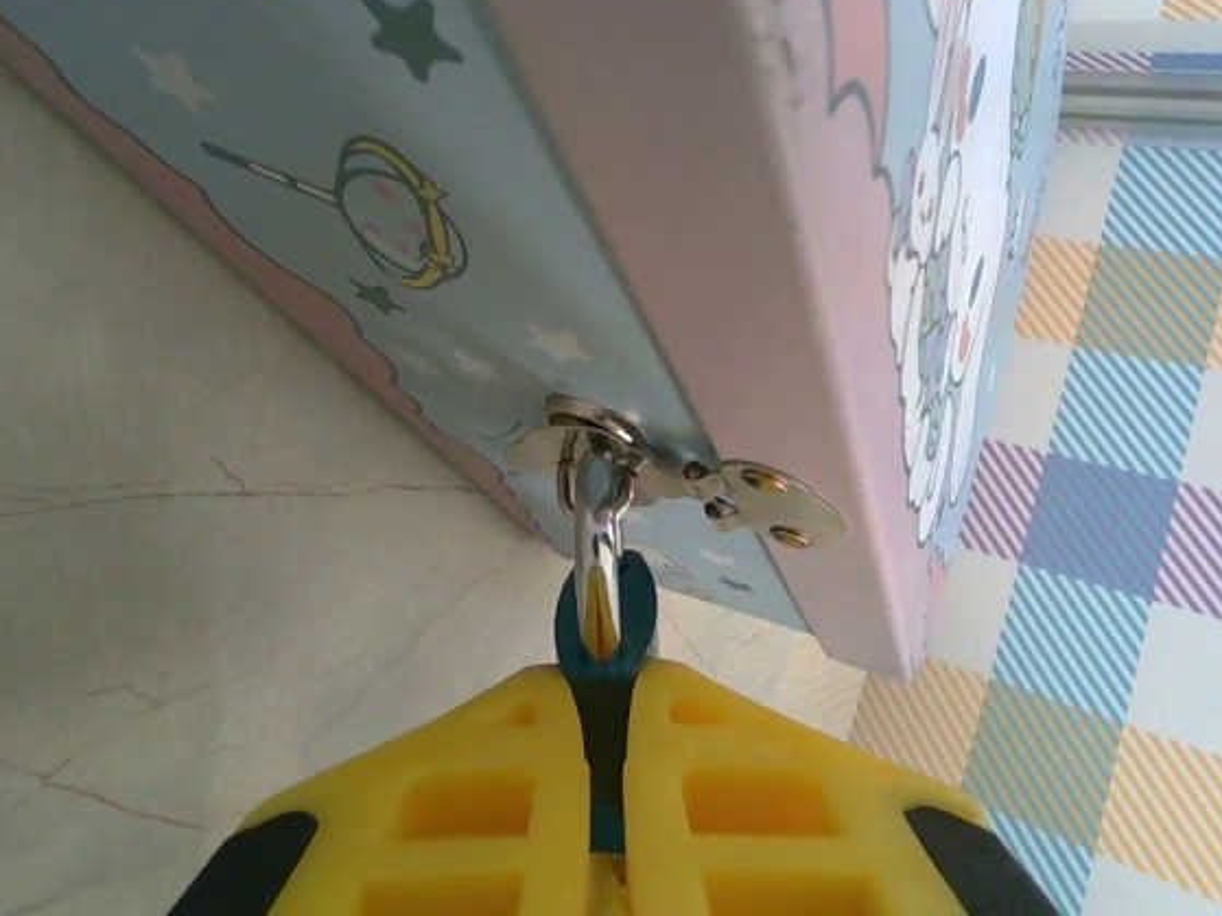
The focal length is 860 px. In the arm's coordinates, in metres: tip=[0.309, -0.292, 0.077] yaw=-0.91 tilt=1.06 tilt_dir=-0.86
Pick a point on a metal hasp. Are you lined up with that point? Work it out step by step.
Metal hasp: at (755, 499)
Where the gripper would land if lowered vertically: (244, 571)
Gap right in the image ≈ 0.014 m
Gap up in the image ≈ 0.023 m
Image right, in the arm's axes = (cos(yaw), sin(yaw)) = (cos(-0.91), sin(-0.91)) = (0.614, -0.790)
Image up, in the arm's axes = (-sin(yaw), cos(yaw)) = (0.790, 0.614)
Move = gap right × image right + gap up × image up = 0.014 × (0.614, -0.790) + 0.023 × (0.790, 0.614) = (0.027, 0.003) m
New position = tip + move = (0.309, -0.292) + (0.027, 0.003) = (0.336, -0.289) m
Distance to move = √(0.027² + 0.003²) = 0.027 m
Lined up (within 0.02 m)? 0.027 ≥ 0.02, so no
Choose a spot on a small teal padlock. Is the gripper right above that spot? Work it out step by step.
Small teal padlock: at (604, 659)
Where the gripper would land if lowered vertically: (244, 571)
Gap right in the image ≈ -0.002 m
Gap up in the image ≈ 0.010 m, after correcting for the viewing angle (in raw pixels, the point is below the landing spot)
Image right, in the arm's axes = (cos(yaw), sin(yaw)) = (cos(-0.91), sin(-0.91)) = (0.614, -0.790)
Image up, in the arm's axes = (-sin(yaw), cos(yaw)) = (0.790, 0.614)
Move = gap right × image right + gap up × image up = -0.002 × (0.614, -0.790) + 0.010 × (0.790, 0.614) = (0.007, 0.008) m
New position = tip + move = (0.309, -0.292) + (0.007, 0.008) = (0.316, -0.284) m
Distance to move = √(0.007² + 0.008²) = 0.011 m
Lined up (within 0.02 m)? 0.011 < 0.02, so yes
